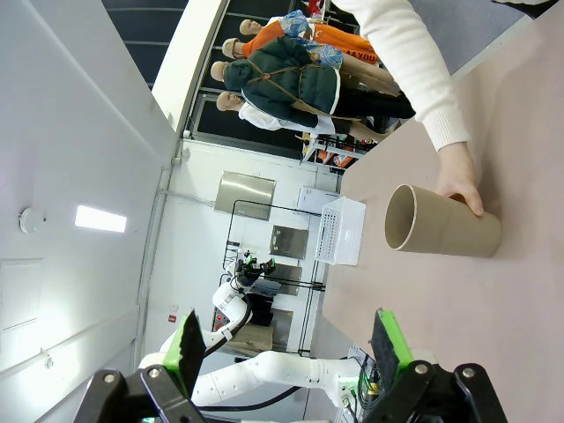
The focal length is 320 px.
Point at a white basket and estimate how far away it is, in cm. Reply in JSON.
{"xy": [341, 224], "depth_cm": 94.4}
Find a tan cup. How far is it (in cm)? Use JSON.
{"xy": [426, 222], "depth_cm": 35.4}
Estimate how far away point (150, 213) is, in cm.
377.7
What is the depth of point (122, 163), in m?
2.715
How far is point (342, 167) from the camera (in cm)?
357.3
